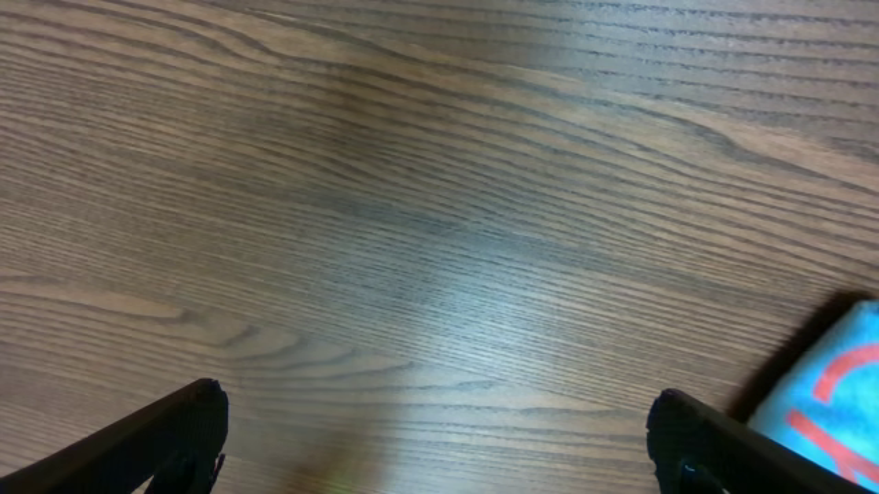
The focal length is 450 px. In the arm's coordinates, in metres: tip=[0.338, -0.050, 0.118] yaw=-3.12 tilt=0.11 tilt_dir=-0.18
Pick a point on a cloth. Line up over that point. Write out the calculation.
Cloth: pixel (816, 416)
Where the gripper would land: (467, 207)
Gap right in the image: about 0.178 m
Gap up in the image: about -0.097 m
Image right, in the arm's axes = (cos(yaw), sin(yaw)) = (cos(-3.12), sin(-3.12)) = (-1.000, -0.022)
Image up, in the arm's axes = (-sin(yaw), cos(yaw)) = (0.022, -1.000)
Move = gap right * image right + gap up * image up = 0.178 * (-1.000, -0.022) + (-0.097) * (0.022, -1.000) = (-0.180, 0.093) m
New position = tip + move = (0.338, -0.050) + (-0.180, 0.093) = (0.158, 0.043) m
Length of the move = sqrt((-0.180)^2 + 0.093^2) = 0.203 m
Lined up before moving (within 0.02 m)? 0.203 >= 0.02, so no
